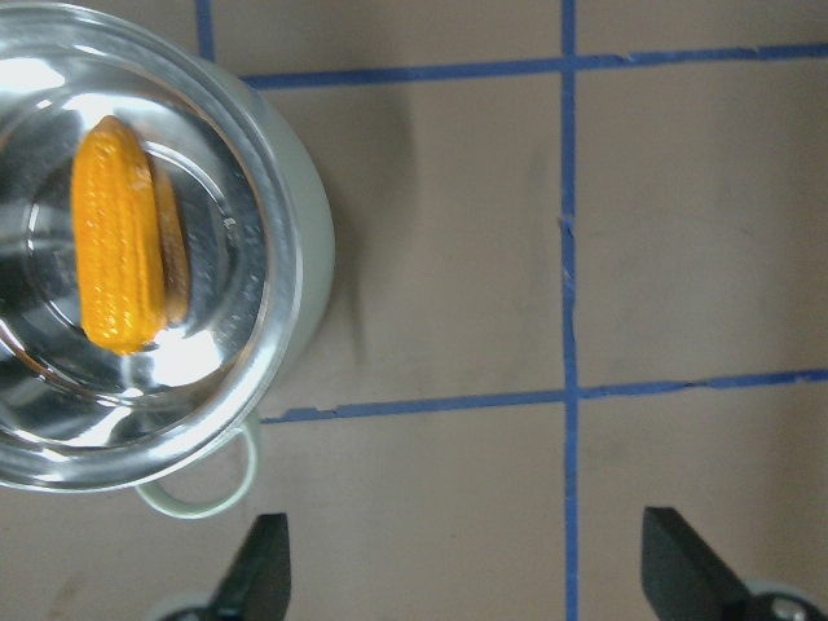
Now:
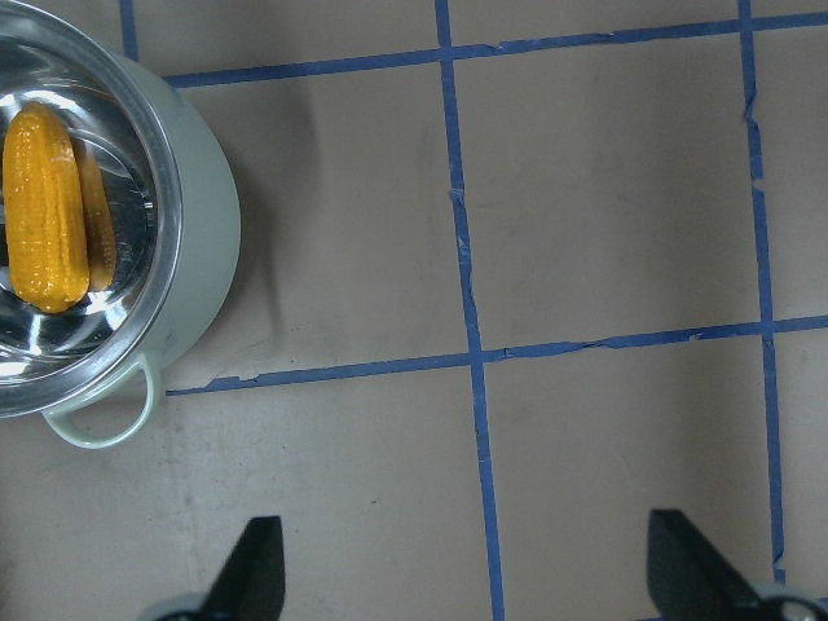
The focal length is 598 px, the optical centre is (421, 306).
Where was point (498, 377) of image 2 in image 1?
[593, 414]
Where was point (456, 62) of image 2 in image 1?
[579, 74]
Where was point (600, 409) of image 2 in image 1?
[695, 451]
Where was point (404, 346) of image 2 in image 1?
[496, 381]
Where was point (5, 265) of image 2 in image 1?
[68, 294]
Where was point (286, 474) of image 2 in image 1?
[364, 506]
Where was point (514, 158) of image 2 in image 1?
[632, 184]
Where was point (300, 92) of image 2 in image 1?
[399, 100]
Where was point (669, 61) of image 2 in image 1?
[814, 81]
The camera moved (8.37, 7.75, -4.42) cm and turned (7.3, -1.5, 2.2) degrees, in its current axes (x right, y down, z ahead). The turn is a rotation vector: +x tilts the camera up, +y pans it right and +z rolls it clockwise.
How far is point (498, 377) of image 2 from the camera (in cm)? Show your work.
Match in image 1: (593, 414)
Lens distortion: small
With the camera's turn undone = (593, 414) rotated by (-7.3, 1.5, -2.2) degrees = (622, 489)
Disparity in x = 622 - 498 = 124 px
Pixels from centre = 622 - 421 = 201 px
Depth = (focal length * move right - pixels from centre * move ahead) / disparity = (598 * 8.37 - 201 * (-4.42)) / 124 = (5005.26 - (-888.42)) / 124 = 5893.68 / 124 = 47.5 cm
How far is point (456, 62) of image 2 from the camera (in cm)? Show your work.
Match in image 1: (579, 74)
Lens distortion: small
With the camera's turn undone = (579, 74) rotated by (-7.3, 1.5, -2.2) degrees = (582, 151)
Disparity in x = 582 - 456 = 126 px
Pixels from centre = 582 - 421 = 161 px
Depth = (focal length * move right - pixels from centre * move ahead) / disparity = (598 * 8.37 - 161 * (-4.42)) / 126 = (5005.26 - (-711.62)) / 126 = 5716.88 / 126 = 45.4 cm
